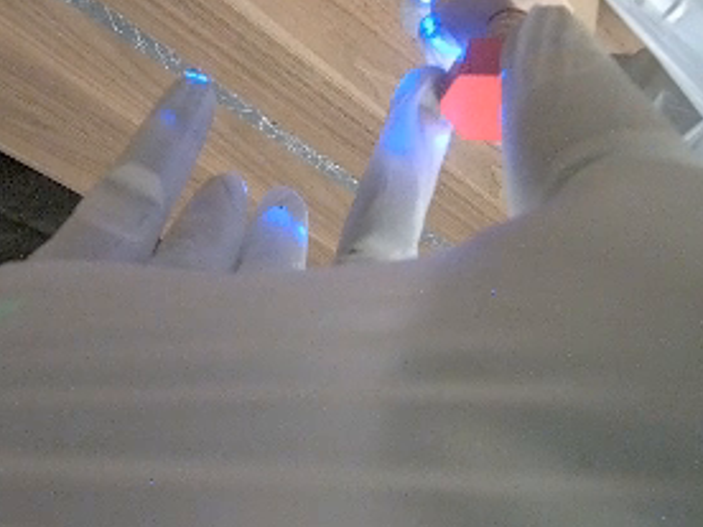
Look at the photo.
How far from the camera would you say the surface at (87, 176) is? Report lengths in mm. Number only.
533

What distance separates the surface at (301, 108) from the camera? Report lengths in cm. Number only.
40.0

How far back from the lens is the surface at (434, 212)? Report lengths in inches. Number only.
18.8

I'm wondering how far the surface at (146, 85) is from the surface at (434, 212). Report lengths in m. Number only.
0.248

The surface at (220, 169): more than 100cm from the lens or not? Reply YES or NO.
NO.

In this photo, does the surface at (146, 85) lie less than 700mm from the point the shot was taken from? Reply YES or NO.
YES.

